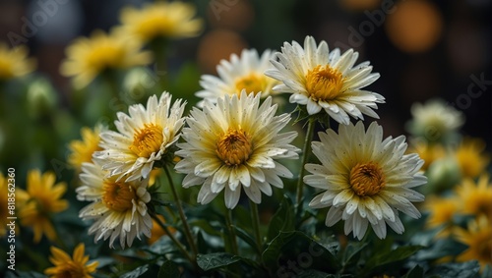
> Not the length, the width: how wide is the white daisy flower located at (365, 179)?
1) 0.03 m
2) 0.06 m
2) 0.06 m
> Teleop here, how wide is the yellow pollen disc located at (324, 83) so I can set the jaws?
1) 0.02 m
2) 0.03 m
1) 0.02 m
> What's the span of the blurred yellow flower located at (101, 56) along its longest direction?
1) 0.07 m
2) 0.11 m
1) 0.07 m
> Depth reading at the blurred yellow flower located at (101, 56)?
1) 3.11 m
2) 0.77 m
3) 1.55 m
2) 0.77 m
